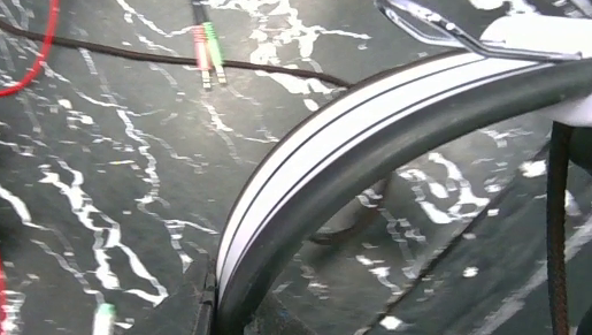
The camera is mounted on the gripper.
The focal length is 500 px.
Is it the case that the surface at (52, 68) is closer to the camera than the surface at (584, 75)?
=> no
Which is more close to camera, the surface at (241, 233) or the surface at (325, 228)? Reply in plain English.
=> The surface at (241, 233) sits closer.
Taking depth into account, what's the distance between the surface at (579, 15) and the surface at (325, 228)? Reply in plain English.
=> That's roughly 25.3 centimetres.
